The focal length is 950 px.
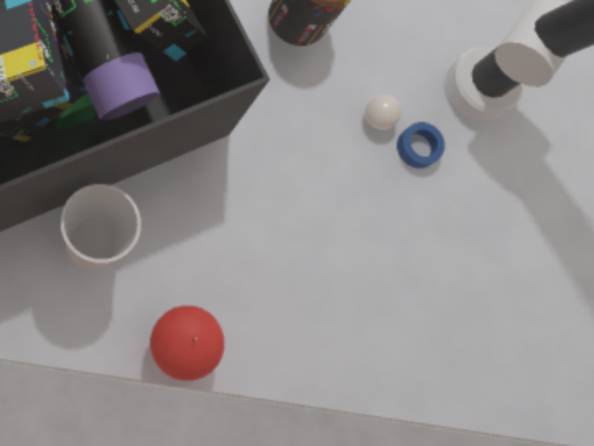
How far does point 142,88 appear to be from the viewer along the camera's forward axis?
2.758ft

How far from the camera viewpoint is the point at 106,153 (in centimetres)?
84.9

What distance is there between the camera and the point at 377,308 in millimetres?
1049

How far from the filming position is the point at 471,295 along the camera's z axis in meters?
1.08

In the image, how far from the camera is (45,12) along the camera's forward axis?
78.6 cm

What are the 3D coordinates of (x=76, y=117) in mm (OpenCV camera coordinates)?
(-229, -109, 964)

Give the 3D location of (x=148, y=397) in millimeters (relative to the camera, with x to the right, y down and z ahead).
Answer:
(-273, 320, 1739)

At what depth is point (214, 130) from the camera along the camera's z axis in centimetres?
98.3

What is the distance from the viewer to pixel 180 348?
35.81 inches

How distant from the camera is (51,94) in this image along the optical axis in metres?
0.76

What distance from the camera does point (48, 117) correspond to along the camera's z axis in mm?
912
